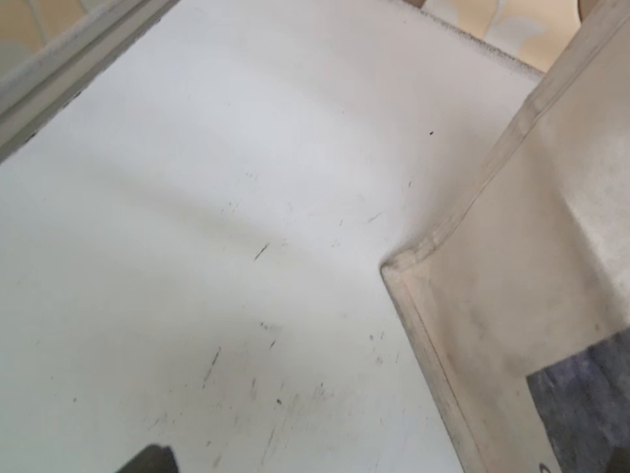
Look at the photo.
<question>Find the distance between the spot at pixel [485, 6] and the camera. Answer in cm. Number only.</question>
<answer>47.5</answer>
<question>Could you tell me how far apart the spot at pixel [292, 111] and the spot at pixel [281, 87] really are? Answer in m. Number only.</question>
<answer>0.025</answer>
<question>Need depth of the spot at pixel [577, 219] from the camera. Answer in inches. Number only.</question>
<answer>5.7</answer>
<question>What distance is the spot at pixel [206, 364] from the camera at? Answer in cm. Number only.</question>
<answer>24.0</answer>
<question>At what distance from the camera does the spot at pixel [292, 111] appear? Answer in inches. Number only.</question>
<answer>13.7</answer>
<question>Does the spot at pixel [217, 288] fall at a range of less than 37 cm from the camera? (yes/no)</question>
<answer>yes</answer>
